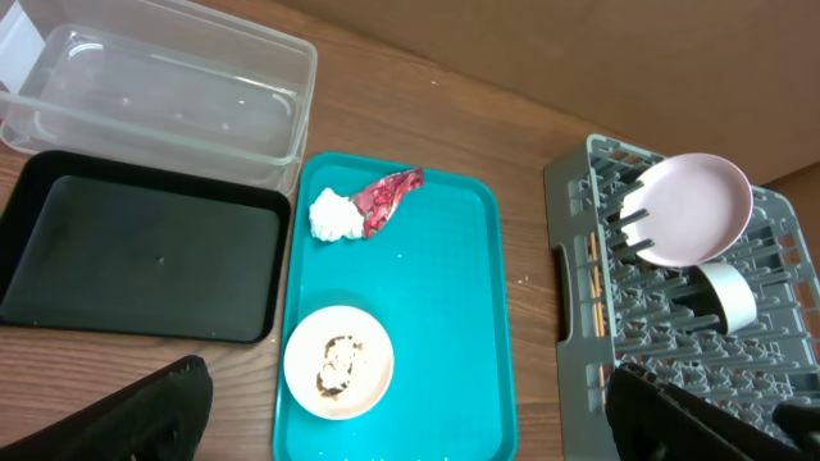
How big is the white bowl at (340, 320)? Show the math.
Physical size ≈ 12.0 cm
Edges: (314, 412), (364, 311)
Size in the image = sqrt((364 - 314)^2 + (412 - 311)^2) = 113 px
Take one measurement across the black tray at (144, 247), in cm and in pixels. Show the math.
Physical size ≈ 18.4 cm
Edges: (136, 333), (148, 168)
Size in the image = sqrt((148 - 136)^2 + (333 - 168)^2) = 165 px
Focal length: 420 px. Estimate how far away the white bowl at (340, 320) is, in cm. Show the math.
Depth = focal length * physical size / size in the image = 420 * 12.0 / 113 = 44.6 cm
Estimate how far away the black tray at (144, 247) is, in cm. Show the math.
Depth = focal length * physical size / size in the image = 420 * 18.4 / 165 = 46.8 cm
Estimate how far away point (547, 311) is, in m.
0.638
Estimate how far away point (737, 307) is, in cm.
60.8
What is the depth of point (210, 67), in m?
0.568
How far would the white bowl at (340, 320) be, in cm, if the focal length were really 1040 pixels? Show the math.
Depth = focal length * physical size / size in the image = 1040 * 12.0 / 113 = 110.4 cm
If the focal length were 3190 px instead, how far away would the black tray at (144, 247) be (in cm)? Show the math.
Depth = focal length * physical size / size in the image = 3190 * 18.4 / 165 = 355.7 cm
